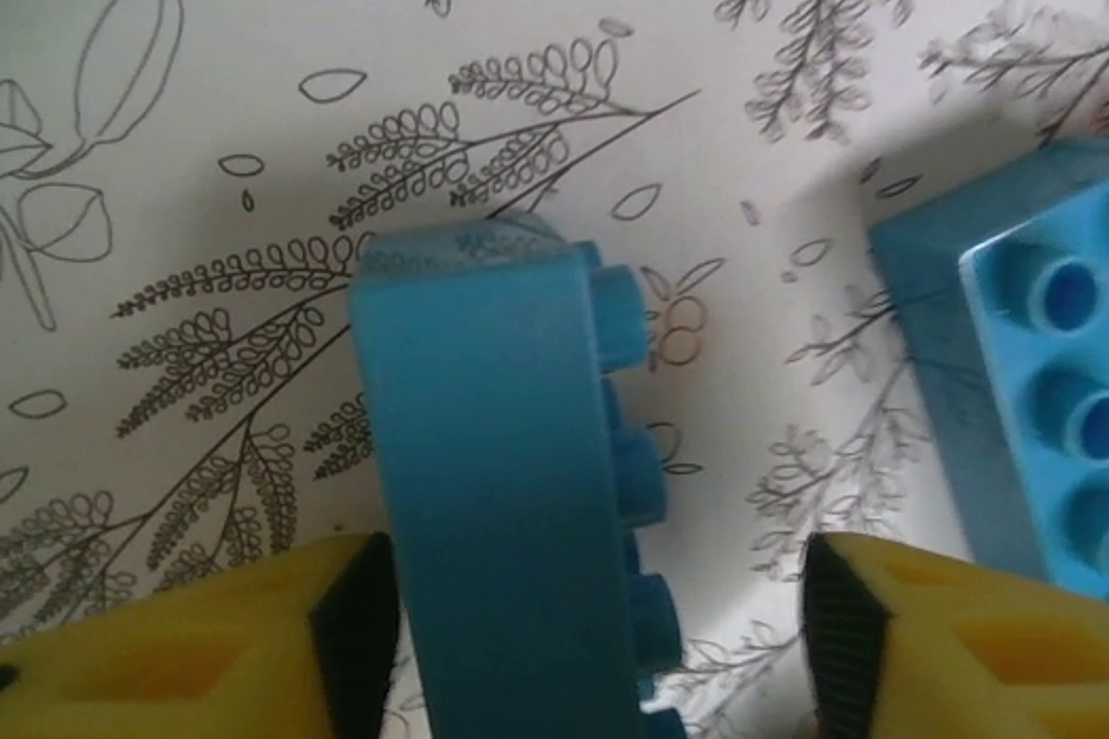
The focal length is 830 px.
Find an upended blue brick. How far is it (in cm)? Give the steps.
Location: (506, 479)
Endpoints: (390, 518), (663, 487)
Apparent size = √((663 − 390)² + (518 − 487)²) = 275 px
Actual size ≈ 2.4 cm
Depth = focal length × actual size / apparent size = 830 × 2.4 / 275 = 7.2 cm
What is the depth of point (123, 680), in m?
0.067
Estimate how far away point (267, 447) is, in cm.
9.6
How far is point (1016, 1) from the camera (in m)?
0.103
